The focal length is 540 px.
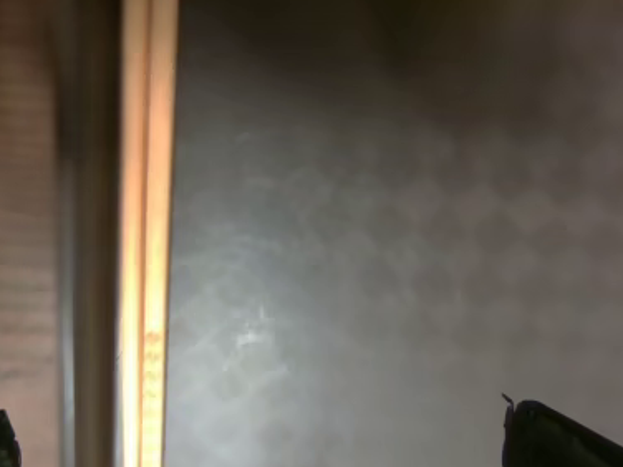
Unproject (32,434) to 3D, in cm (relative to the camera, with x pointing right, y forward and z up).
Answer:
(-9.6, 17.4, -7.0)

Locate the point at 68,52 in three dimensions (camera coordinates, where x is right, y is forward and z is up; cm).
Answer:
(-6.5, 13.9, 4.9)

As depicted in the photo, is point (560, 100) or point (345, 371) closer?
point (560, 100)

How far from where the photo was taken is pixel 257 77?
0.148 metres

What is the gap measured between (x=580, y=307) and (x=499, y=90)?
0.077 metres

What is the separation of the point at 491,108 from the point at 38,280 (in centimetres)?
14.3

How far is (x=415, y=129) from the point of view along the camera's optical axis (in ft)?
0.520

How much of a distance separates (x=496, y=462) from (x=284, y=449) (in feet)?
0.253

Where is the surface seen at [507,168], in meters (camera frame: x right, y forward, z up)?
(0.057, 0.165, 0.019)

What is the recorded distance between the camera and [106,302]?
0.162 meters

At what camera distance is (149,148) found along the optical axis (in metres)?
0.148

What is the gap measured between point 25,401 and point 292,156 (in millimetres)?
121

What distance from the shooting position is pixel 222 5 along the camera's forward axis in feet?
0.466

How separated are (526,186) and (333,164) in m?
0.058

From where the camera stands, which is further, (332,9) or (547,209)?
(547,209)

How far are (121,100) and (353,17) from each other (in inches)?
2.62

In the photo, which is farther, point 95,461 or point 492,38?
point 95,461

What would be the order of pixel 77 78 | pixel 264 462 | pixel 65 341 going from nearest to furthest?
pixel 77 78, pixel 65 341, pixel 264 462

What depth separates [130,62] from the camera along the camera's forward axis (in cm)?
14.1

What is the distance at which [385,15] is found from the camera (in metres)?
0.148

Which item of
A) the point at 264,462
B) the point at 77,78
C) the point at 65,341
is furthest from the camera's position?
the point at 264,462

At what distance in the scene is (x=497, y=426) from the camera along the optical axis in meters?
0.195

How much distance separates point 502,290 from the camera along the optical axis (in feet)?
0.584
